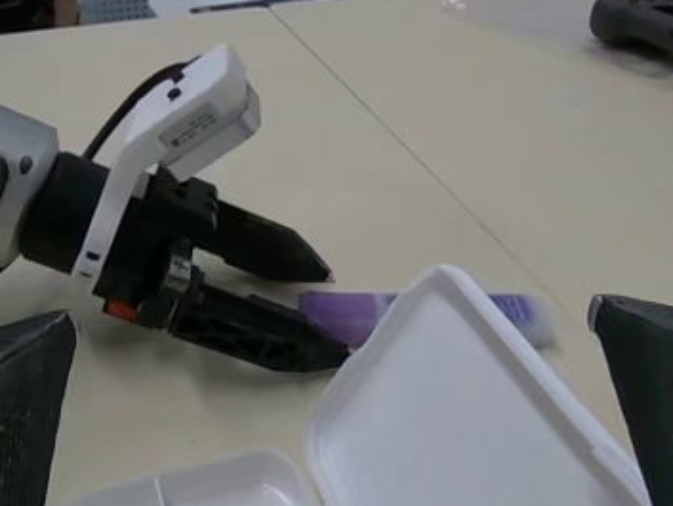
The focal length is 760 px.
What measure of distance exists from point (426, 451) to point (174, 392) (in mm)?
120

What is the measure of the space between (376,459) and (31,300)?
190mm

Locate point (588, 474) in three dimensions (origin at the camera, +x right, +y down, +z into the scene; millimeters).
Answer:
(58, 52, 181)

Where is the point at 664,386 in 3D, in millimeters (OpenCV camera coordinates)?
(37, 15, 90)

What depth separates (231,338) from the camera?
29.8cm

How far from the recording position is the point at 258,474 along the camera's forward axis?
0.890 feet

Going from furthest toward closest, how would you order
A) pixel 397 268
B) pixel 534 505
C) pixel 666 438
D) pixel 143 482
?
pixel 397 268 > pixel 143 482 > pixel 534 505 > pixel 666 438

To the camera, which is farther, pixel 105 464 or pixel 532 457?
pixel 105 464

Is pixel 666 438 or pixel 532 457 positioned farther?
pixel 532 457

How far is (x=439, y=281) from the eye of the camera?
0.237 meters

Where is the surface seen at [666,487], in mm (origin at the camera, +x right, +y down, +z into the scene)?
(37, 27, 89)

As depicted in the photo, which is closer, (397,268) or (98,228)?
(98,228)

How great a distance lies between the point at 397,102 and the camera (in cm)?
54.8

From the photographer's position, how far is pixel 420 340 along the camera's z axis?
0.783 feet

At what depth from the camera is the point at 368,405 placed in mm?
251

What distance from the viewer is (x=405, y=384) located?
24.0 centimetres

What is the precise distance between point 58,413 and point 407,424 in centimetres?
15.6

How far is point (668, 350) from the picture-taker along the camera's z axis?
8.9 centimetres

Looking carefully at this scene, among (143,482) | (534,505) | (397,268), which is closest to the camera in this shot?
(534,505)

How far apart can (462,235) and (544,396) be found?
0.731 ft

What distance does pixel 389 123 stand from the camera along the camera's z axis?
20.46 inches

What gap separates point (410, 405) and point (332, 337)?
0.094m
